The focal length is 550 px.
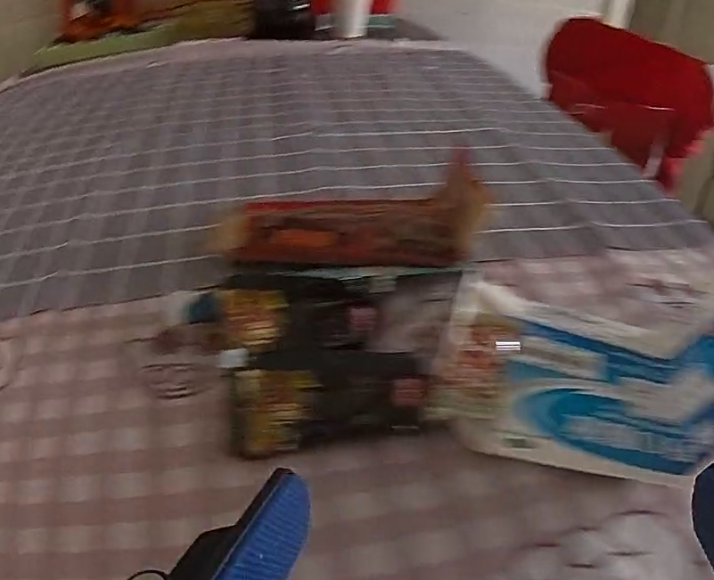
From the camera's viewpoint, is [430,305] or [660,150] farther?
[660,150]

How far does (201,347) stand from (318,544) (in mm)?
126

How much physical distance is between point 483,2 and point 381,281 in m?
1.211

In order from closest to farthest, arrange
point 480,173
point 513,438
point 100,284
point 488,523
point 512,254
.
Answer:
1. point 488,523
2. point 513,438
3. point 100,284
4. point 512,254
5. point 480,173

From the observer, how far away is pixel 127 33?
89.3 centimetres

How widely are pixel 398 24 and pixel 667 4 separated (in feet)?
5.075

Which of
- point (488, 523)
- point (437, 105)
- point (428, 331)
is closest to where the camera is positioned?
point (488, 523)

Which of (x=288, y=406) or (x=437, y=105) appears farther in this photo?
(x=437, y=105)

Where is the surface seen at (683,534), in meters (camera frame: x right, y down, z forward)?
(0.131, 0.103, 0.182)

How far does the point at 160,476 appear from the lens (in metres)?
0.214

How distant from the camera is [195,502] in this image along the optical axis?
205 millimetres

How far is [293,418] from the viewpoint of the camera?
0.755 ft

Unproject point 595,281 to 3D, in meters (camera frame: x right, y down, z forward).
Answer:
(0.152, -0.007, 0.331)

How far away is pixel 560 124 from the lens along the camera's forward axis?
584 mm

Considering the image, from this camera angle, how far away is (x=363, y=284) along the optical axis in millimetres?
291

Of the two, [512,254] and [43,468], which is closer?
[43,468]

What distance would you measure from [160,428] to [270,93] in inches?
19.00

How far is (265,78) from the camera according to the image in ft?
2.217

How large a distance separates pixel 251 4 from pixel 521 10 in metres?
0.740

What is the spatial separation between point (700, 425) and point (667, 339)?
7.8cm

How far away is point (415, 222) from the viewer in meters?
0.341

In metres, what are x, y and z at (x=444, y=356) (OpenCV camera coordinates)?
(0.040, 0.031, 0.250)

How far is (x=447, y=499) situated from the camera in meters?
0.206
